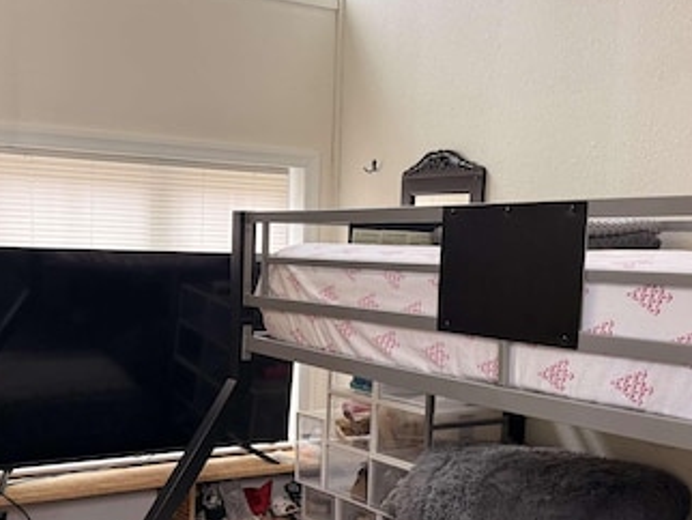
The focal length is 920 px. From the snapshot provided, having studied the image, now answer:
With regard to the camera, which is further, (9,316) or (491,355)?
(9,316)

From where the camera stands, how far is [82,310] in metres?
3.25

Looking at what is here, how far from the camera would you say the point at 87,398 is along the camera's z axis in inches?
129

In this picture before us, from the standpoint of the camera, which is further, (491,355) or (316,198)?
(316,198)

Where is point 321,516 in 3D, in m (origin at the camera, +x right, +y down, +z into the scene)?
(-0.09, 0.99, 3.48)

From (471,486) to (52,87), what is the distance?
80.8 inches

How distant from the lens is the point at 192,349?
3.51m

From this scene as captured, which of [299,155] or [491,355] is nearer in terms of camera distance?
[491,355]

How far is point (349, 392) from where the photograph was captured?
3.32 m

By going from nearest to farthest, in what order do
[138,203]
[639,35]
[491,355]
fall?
1. [491,355]
2. [639,35]
3. [138,203]

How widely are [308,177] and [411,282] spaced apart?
2.13 metres

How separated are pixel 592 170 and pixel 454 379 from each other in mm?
1379

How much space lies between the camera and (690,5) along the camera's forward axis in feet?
9.08

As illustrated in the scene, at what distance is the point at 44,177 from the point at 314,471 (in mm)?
1519

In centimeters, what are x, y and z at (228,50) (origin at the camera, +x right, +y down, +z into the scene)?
(-48, -84, 380)

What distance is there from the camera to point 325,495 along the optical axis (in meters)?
3.45

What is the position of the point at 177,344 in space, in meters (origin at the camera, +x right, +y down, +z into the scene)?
(-0.65, 0.32, 3.48)

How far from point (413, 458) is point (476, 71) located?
1412 millimetres

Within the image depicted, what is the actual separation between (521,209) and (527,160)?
5.29 feet

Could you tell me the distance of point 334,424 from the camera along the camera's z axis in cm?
345

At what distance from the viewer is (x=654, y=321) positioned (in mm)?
1543

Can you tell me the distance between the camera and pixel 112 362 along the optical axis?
3342mm

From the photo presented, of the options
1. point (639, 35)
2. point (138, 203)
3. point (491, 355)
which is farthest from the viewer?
point (138, 203)
